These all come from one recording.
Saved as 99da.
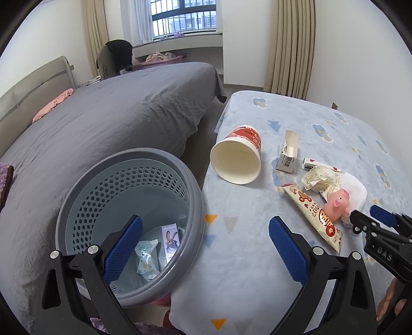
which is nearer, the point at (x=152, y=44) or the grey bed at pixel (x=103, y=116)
That's the grey bed at pixel (x=103, y=116).

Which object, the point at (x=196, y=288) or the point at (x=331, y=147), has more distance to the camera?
I think the point at (x=331, y=147).

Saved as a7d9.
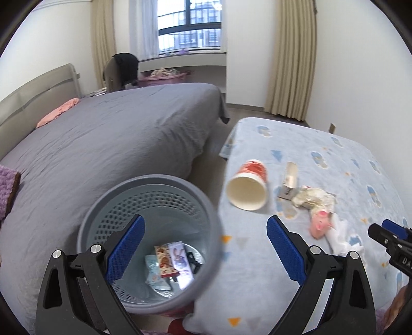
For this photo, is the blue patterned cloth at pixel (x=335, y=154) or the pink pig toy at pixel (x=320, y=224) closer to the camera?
The closer one is the pink pig toy.

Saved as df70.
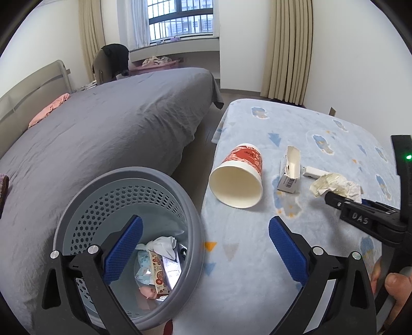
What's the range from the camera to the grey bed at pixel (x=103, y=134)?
About 0.355 metres from the camera.

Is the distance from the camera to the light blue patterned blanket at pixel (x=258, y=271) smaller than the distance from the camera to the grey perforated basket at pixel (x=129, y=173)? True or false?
true

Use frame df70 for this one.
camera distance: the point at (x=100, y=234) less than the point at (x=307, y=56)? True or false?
true

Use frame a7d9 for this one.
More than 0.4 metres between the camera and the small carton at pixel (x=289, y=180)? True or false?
false

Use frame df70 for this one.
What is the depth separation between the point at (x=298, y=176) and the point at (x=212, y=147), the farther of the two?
About 0.856 metres.

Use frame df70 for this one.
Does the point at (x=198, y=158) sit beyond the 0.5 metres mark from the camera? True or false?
true

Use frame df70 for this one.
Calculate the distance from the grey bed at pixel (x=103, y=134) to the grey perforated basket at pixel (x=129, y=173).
The distance is about 0.202 metres.

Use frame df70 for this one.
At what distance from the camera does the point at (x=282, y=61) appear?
Looks like 1.251 metres.

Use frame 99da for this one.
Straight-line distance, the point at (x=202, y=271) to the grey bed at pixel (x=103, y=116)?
Around 0.506 metres.

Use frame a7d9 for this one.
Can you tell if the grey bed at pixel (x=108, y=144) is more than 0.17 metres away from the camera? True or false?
true

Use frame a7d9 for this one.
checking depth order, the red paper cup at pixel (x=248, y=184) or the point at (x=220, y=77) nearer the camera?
I'd say the red paper cup at pixel (x=248, y=184).

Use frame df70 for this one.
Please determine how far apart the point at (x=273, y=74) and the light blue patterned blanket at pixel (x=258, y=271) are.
1.858 metres

